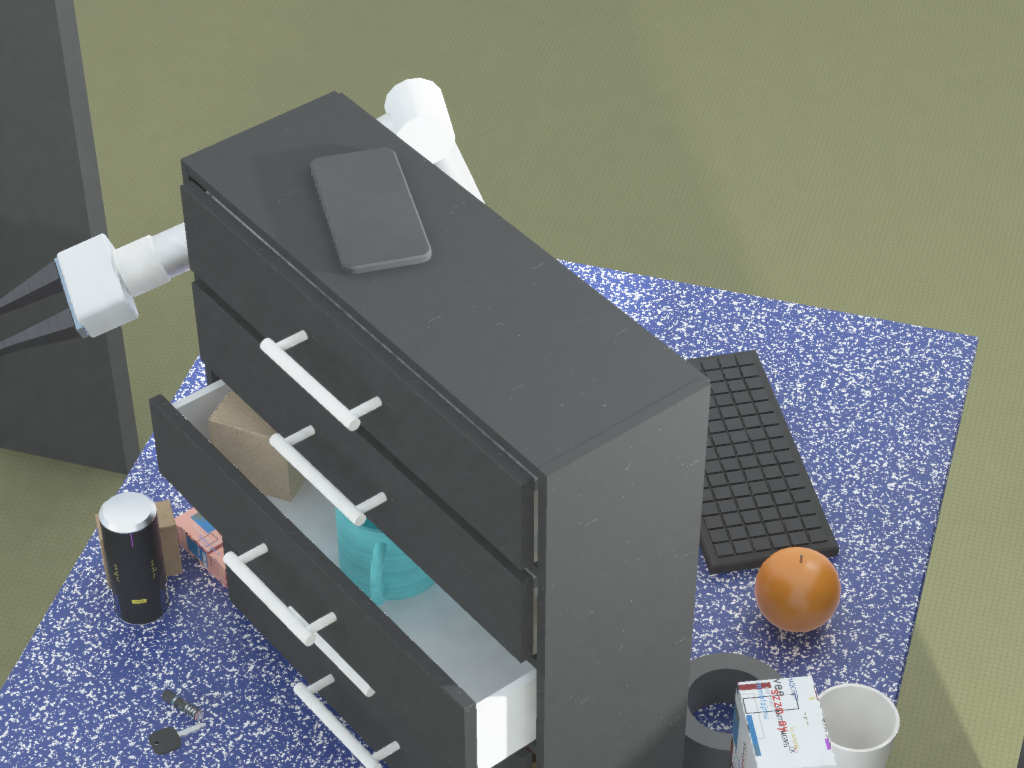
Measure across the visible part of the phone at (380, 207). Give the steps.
Actual size ≈ 7.2 cm
Opposite edges: (328, 224), (411, 197)
Size in pixels = √((411 − 328)² + (224 − 197)²) = 87 px
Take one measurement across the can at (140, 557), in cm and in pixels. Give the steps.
Actual size ≈ 5.1 cm
Opposite edges: (107, 562), (162, 554)
Size in pixels = √((162 − 107)² + (562 − 554)²) = 56 px
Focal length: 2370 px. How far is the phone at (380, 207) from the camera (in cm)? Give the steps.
Distance from the camera = focal length × actual size / size in pixels = 2370 × 7.2 / 87 = 196.1 cm
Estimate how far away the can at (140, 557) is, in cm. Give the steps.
Distance from the camera = focal length × actual size / size in pixels = 2370 × 5.1 / 56 = 215.8 cm
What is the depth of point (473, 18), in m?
4.569
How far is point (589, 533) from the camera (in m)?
1.746
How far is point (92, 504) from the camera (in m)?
3.591
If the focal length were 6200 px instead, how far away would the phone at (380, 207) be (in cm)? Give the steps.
Distance from the camera = focal length × actual size / size in pixels = 6200 × 7.2 / 87 = 513.1 cm
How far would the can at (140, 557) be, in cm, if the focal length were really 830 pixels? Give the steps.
Distance from the camera = focal length × actual size / size in pixels = 830 × 5.1 / 56 = 75.6 cm
